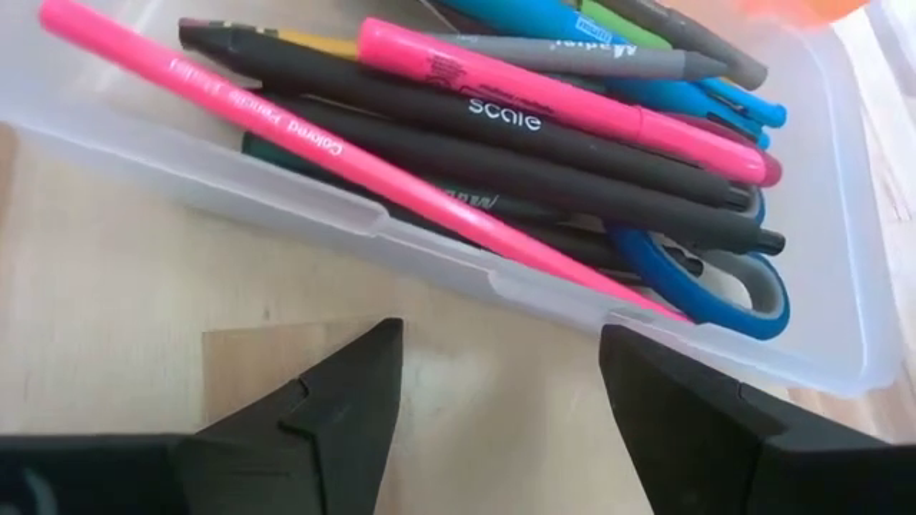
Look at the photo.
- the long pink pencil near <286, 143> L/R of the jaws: Left
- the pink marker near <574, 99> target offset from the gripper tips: 2 centimeters right, 5 centimeters up, 2 centimeters forward
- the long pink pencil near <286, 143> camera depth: 9 centimeters
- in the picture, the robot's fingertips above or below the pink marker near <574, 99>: Below
